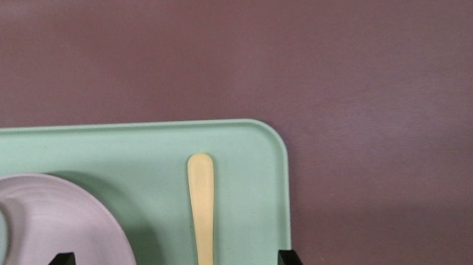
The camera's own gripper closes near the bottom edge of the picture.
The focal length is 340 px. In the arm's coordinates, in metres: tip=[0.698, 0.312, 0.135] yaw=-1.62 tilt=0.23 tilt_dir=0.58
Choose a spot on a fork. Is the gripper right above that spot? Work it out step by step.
Fork: pixel (204, 250)
Spot straight below the gripper: (208, 211)
Offset right in the image ≈ -0.003 m
Offset up in the image ≈ -0.034 m
Image right, in the arm's axes = (cos(yaw), sin(yaw)) = (cos(-1.62), sin(-1.62)) = (-0.049, -0.999)
Image up, in the arm's axes = (-sin(yaw), cos(yaw)) = (0.999, -0.049)
Move = offset right × image right + offset up × image up = -0.003 × (-0.049, -0.999) + (-0.034) × (0.999, -0.049) = (-0.034, 0.005) m
Goal = tip + move = (0.698, 0.312) + (-0.034, 0.005) = (0.664, 0.317) m
Length of the move = √((-0.034)² + 0.005²) = 0.034 m
Lined up (within 0.02 m)? 0.034 ≥ 0.02, so no
